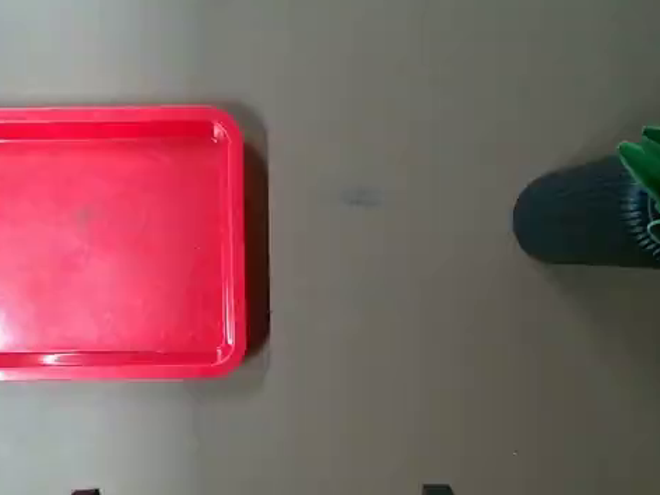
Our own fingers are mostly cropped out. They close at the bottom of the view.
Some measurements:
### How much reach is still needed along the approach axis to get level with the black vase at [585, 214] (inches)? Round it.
11 in

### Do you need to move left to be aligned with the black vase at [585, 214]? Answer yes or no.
no

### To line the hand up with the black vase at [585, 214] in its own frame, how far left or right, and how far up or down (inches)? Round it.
9 in to the right, 4 in up

